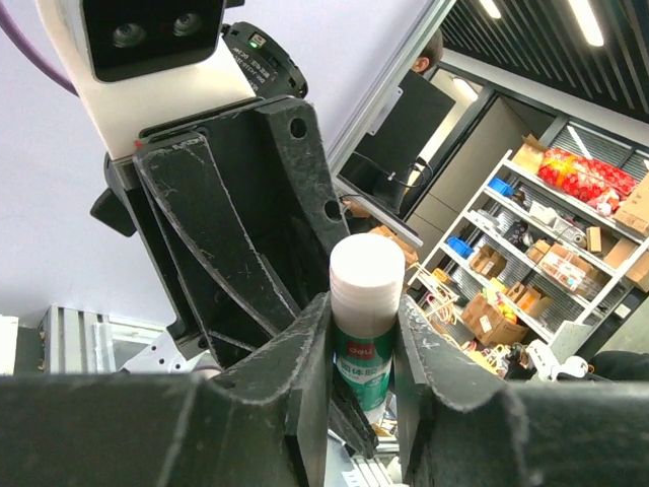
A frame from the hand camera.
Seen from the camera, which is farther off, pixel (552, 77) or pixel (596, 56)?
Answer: pixel (552, 77)
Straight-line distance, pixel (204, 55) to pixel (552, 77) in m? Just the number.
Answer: 4.96
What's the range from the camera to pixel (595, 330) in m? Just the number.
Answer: 3.42
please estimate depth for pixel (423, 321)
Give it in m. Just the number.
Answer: 0.12
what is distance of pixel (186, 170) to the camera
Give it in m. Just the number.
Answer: 0.14
